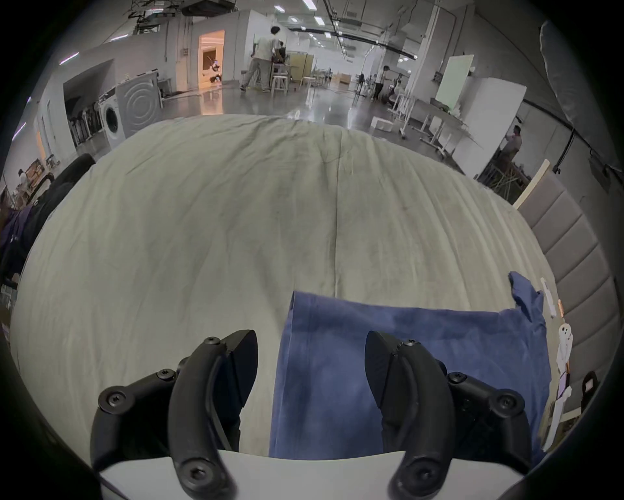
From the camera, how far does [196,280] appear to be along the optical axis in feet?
0.555

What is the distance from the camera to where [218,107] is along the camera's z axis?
2384 mm

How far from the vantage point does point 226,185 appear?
26.5 centimetres

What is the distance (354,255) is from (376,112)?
461.4cm

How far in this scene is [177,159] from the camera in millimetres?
302

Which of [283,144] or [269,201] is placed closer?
[269,201]

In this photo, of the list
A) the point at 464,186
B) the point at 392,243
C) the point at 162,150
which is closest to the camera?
the point at 392,243

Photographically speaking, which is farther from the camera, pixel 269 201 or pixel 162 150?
pixel 162 150

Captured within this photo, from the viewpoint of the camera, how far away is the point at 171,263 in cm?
17.4

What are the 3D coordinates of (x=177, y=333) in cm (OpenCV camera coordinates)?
(-12.8, 7.9, 13.4)

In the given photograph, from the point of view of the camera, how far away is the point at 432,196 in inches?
14.16

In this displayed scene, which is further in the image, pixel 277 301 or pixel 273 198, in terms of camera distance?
pixel 273 198

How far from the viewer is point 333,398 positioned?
116mm

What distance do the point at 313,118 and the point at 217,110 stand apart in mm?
1696

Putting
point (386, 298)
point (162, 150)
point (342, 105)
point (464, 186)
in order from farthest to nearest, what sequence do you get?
point (342, 105) > point (464, 186) > point (162, 150) > point (386, 298)

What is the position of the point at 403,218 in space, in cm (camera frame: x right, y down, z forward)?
(15.2, -5.4, 28.3)

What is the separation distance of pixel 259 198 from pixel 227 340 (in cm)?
21.9

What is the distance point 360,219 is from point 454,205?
0.311 m

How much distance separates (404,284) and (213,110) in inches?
143.80

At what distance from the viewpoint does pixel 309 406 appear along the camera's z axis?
0.111 meters

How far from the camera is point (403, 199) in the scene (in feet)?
1.046

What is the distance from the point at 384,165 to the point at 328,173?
17.3 centimetres

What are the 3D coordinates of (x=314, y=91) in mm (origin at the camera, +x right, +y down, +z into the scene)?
(71, -4331, 3831)
